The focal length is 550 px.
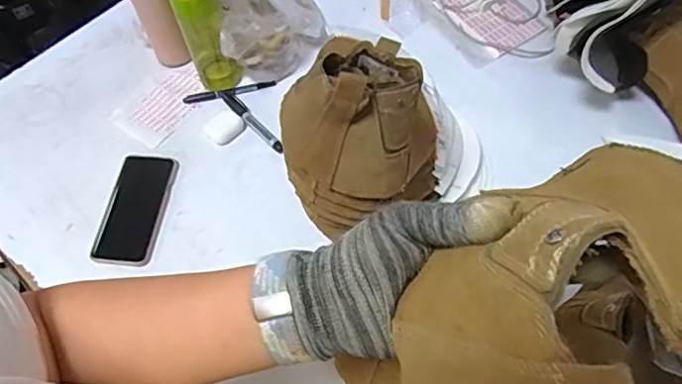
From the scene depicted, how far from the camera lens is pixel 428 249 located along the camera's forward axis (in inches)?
11.51

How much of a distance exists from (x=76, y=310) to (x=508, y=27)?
31.88 inches

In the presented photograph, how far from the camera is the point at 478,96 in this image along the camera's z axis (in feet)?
2.781

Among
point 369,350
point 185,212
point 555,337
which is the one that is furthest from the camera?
point 185,212

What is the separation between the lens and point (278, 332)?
1.034 feet

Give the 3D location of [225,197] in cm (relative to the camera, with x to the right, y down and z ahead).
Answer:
(-16.4, 0.8, 78.7)

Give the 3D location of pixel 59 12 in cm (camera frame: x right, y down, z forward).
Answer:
(-79.0, -50.6, 155.7)

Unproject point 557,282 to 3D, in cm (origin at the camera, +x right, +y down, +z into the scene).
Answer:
(7.7, 3.2, 19.6)

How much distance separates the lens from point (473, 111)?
2.722ft

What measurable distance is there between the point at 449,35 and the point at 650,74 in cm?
30.7

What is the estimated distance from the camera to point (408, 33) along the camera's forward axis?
0.922 meters

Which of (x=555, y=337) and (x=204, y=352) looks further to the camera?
(x=204, y=352)

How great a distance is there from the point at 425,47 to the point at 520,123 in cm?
19.8

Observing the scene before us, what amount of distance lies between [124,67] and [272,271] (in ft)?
2.364

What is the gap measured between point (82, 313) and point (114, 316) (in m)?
0.021

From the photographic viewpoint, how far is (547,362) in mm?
196

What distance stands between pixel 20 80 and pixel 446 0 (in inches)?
28.61

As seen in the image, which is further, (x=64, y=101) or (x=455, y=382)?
(x=64, y=101)

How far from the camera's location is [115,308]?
342mm

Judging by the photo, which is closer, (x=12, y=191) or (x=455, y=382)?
(x=455, y=382)

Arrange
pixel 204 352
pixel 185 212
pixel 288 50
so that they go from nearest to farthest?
pixel 204 352 < pixel 185 212 < pixel 288 50

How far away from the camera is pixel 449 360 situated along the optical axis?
0.253 metres

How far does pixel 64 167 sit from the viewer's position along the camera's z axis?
81.8 cm
